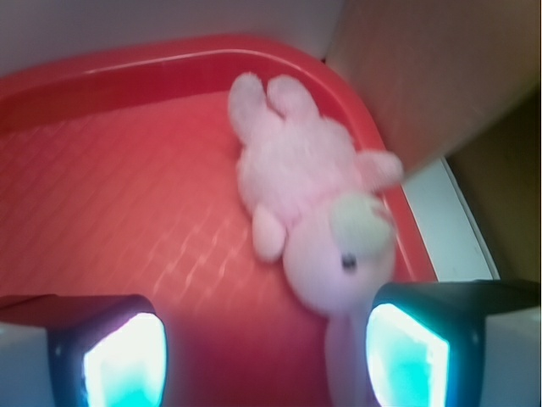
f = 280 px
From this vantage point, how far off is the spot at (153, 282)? ~0.098 m.
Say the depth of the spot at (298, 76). ~0.118 m.
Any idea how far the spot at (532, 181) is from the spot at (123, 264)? ~0.158 m.
